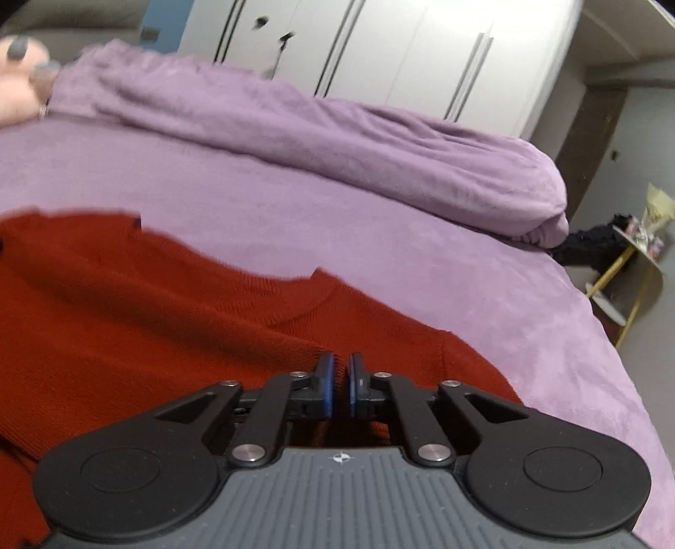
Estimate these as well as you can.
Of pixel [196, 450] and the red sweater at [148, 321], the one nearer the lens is pixel [196, 450].
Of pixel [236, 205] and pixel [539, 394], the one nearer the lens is pixel [539, 394].
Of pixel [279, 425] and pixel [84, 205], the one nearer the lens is pixel [279, 425].
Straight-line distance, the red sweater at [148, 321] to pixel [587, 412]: 0.351 m.
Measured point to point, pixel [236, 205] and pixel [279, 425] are 0.299 m apart.
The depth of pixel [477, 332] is 0.262 m.
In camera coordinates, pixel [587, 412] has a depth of 0.209 m.
